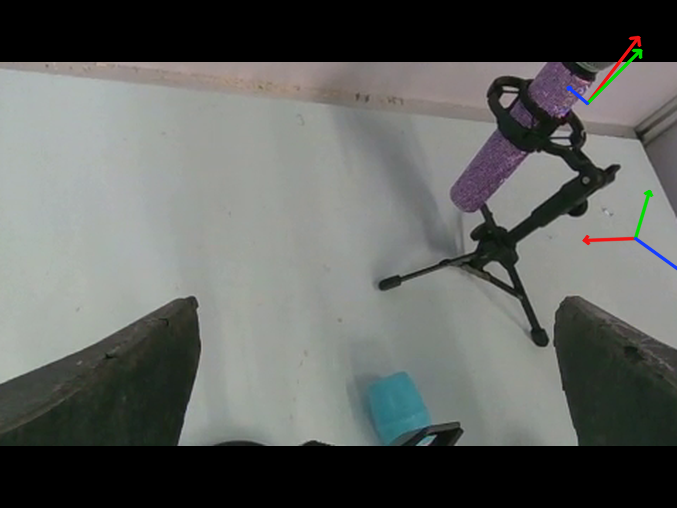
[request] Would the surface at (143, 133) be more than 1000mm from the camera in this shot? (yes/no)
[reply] No
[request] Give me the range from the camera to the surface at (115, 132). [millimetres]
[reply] 552mm, roughly.
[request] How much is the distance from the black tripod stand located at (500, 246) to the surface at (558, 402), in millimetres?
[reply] It's about 178mm.
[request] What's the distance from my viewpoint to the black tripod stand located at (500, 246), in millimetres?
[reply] I'd say 589mm.
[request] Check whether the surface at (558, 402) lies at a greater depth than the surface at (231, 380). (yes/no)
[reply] Yes
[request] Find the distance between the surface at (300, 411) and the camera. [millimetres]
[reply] Around 507mm.
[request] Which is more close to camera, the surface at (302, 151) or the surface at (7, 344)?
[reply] Looks like the surface at (7, 344).
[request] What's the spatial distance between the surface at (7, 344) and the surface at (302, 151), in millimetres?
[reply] Somewhere around 316mm.
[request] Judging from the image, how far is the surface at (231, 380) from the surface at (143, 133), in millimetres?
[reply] That's roughly 238mm.
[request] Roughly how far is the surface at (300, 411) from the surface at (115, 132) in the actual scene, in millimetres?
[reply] It's about 293mm.
